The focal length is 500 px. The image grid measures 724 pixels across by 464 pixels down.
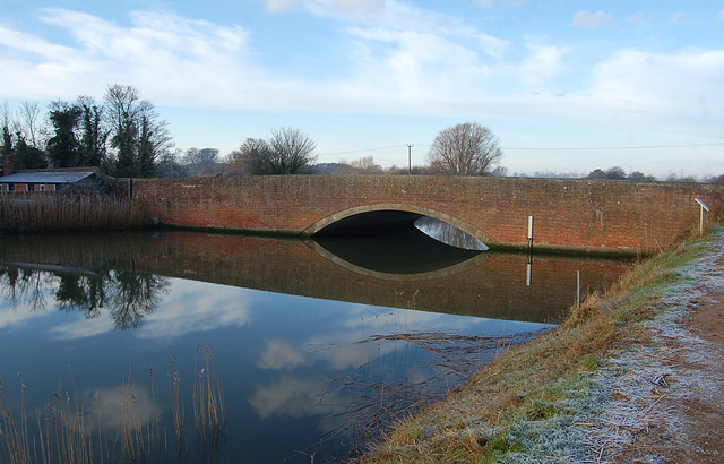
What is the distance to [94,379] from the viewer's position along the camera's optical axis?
507 centimetres

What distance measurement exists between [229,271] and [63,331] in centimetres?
493

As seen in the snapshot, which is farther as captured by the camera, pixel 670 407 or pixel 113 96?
pixel 113 96

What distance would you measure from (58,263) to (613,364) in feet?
41.3

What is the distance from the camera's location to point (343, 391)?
4738 millimetres

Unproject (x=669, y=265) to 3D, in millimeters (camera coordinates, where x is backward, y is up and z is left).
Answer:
(-7371, -496, -4563)

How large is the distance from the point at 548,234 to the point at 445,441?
12.6 meters

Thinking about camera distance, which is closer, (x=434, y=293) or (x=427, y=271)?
(x=434, y=293)

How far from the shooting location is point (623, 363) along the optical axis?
3.50 m

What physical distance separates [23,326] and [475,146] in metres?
39.3

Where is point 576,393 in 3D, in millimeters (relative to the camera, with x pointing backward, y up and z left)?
(-3062, -995, -1323)

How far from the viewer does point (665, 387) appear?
3033 mm

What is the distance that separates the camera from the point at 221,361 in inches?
221

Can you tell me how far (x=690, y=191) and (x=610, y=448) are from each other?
1303 cm

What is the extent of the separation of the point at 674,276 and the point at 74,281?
10.6 metres

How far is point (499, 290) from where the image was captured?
376 inches

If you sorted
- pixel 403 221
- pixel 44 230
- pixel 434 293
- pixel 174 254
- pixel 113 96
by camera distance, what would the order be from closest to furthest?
pixel 434 293, pixel 174 254, pixel 44 230, pixel 403 221, pixel 113 96

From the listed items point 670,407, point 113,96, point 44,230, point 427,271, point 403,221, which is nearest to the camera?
point 670,407

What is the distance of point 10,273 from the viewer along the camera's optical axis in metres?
10.7

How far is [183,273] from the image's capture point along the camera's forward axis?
37.5 feet

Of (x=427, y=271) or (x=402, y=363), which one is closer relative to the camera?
(x=402, y=363)

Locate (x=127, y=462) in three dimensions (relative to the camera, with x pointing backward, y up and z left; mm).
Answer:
(-3549, -1646, 1679)

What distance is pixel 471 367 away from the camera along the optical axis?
5172mm
